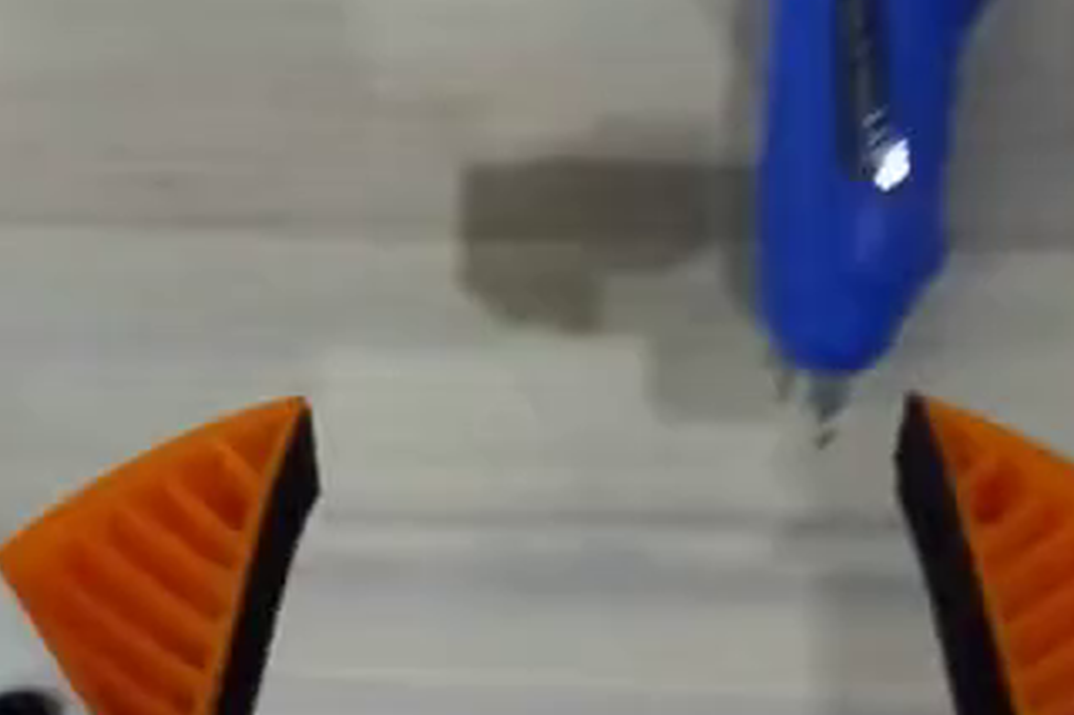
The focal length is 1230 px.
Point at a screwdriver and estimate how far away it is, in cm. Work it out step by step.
Position in the image: (870, 65)
Edges: (758, 128), (950, 133)
Size in the image = √((950 − 758)² + (133 − 128)²) = 192 px
Actual size ≈ 4.6 cm
Distance from the camera = focal length × actual size / size in the image = 1230 × 4.6 / 192 = 29.5 cm
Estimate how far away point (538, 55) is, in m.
0.334
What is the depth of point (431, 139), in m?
0.343
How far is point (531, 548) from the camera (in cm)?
37.9
